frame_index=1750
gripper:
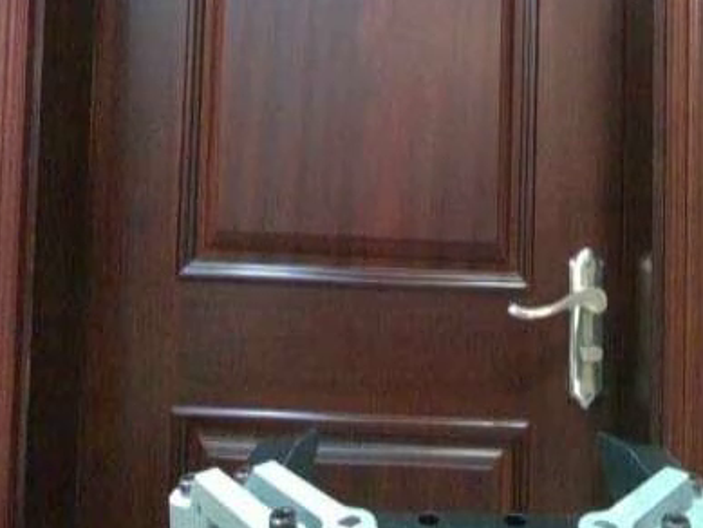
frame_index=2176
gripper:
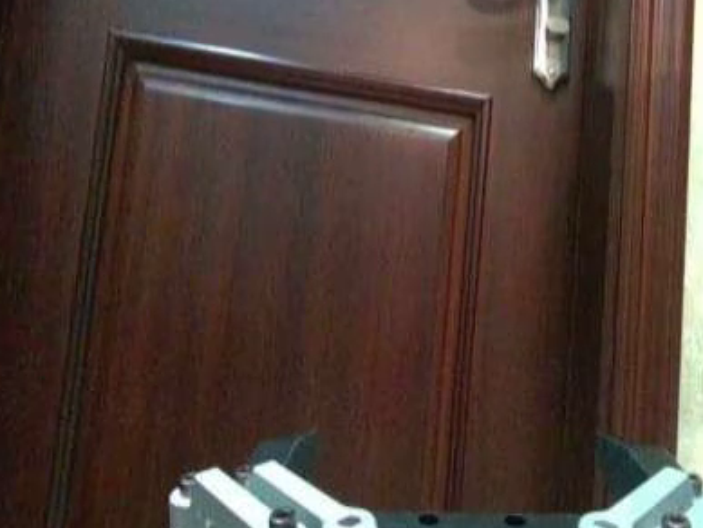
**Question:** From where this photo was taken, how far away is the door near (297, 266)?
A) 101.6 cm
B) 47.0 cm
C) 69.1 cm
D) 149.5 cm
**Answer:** C) 69.1 cm

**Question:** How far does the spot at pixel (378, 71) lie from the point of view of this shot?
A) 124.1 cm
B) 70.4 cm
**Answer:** B) 70.4 cm

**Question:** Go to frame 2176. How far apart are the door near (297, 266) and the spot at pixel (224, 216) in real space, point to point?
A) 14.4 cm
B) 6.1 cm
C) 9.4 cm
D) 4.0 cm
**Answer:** C) 9.4 cm

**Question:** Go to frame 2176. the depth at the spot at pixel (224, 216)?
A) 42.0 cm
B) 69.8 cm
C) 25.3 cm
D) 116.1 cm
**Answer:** B) 69.8 cm

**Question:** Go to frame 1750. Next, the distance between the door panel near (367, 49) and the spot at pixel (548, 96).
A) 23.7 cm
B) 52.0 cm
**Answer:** A) 23.7 cm

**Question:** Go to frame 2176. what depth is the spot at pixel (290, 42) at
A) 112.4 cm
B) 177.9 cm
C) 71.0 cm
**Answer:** C) 71.0 cm

